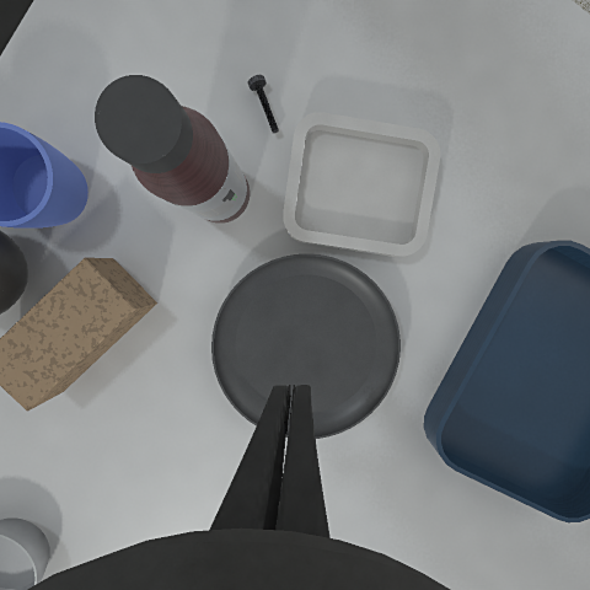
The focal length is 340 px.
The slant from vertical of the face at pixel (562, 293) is 90 deg.
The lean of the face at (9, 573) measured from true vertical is 90 deg.
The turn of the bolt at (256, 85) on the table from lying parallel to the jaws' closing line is 70 deg.
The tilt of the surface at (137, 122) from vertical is 90 deg.
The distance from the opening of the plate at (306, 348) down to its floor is 11 millimetres.
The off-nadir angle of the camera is 5 deg.
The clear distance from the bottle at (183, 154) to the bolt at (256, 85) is 33 millimetres.
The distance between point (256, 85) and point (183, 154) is 131 millimetres.
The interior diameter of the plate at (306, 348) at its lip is 129 millimetres.
